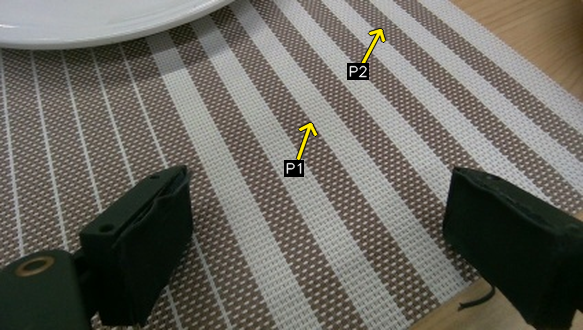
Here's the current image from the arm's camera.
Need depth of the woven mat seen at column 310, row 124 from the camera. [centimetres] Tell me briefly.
Depth: 11.9 cm.
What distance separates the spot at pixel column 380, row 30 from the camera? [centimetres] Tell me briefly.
Depth: 14.6 cm.
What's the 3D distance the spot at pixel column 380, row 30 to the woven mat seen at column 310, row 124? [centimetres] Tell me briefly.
approx 6.7 cm
